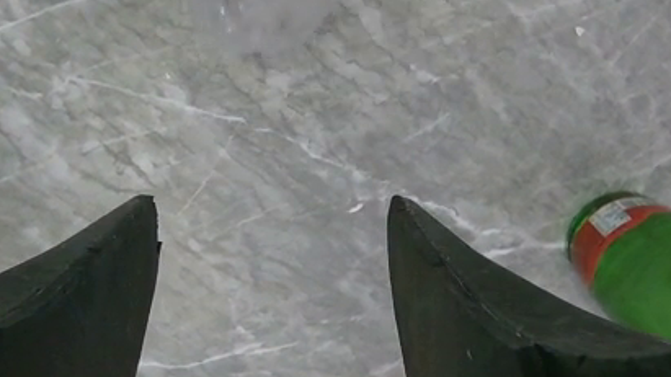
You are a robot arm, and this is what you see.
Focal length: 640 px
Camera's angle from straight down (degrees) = 27
